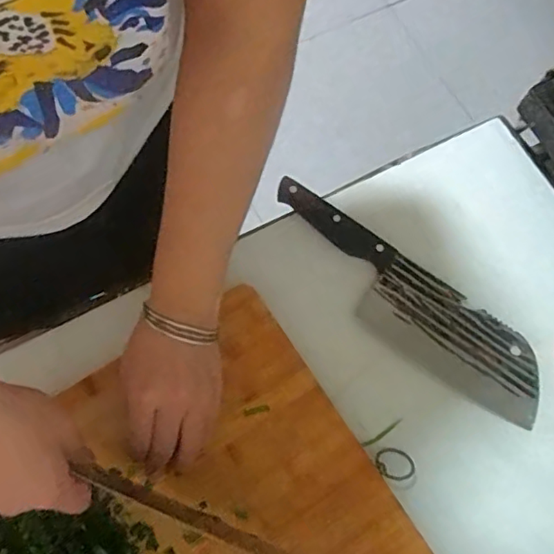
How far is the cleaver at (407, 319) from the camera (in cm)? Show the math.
Edge pixels: (276, 199), (539, 380)
Actual size ≈ 28.8 cm
Apparent size = √((539 - 276)² + (380 - 199)²) = 319 px
Focal length ≈ 550 px
Depth = focal length · actual size / apparent size = 550 · 28.8 / 319 = 49.7 cm
